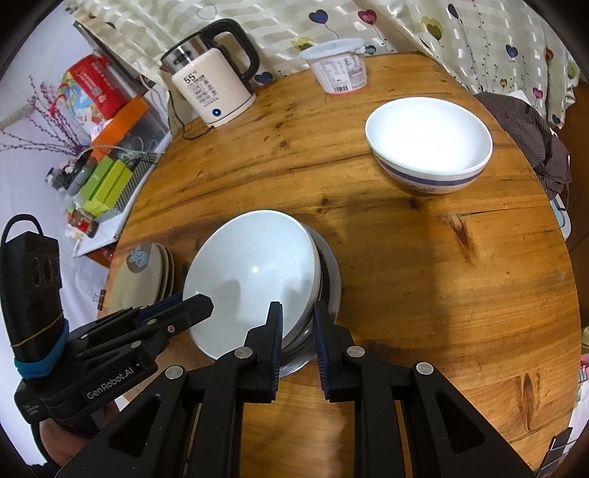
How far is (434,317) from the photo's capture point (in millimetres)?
139

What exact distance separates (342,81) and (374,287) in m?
0.334

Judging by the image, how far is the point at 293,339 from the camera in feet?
0.404

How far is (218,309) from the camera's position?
173mm

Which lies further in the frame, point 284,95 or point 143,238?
point 284,95

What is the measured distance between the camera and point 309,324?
128 mm

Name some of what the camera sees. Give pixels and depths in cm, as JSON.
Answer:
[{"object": "silver metal bowl", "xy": [328, 272], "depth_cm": 14.3}]

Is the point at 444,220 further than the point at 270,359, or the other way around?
the point at 444,220

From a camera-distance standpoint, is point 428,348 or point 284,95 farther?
point 284,95

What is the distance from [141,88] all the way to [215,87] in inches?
19.53

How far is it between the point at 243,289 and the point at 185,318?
5.9 cm

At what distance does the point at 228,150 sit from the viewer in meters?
0.370

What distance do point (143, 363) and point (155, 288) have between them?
0.174 m

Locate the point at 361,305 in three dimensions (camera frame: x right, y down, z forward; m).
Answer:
(0.052, 0.044, 0.167)

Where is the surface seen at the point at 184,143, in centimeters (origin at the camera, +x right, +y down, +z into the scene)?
(-29.7, -28.5, 51.1)

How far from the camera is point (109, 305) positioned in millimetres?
267

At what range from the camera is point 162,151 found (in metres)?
0.636

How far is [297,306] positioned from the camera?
0.477ft
